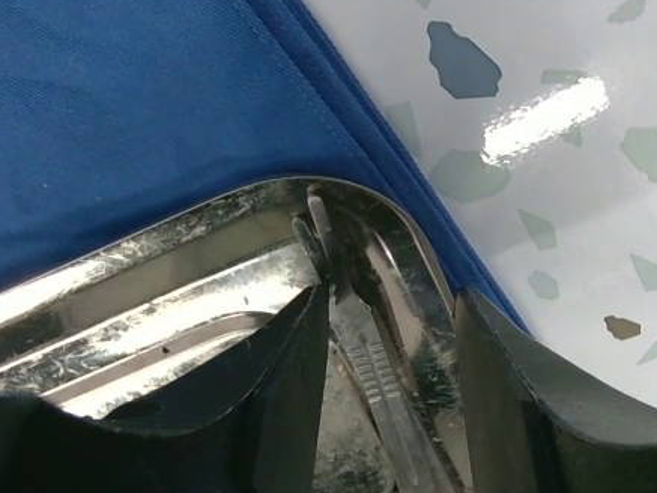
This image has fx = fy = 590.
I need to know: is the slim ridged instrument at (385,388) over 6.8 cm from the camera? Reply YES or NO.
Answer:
YES
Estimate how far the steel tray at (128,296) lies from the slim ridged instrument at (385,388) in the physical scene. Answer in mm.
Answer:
About 74 mm
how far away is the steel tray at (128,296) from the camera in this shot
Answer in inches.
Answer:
About 6.3 in
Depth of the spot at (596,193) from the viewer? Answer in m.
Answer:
About 0.144 m
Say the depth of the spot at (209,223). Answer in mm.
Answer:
About 150 mm
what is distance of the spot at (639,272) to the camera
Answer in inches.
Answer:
About 6.1 in
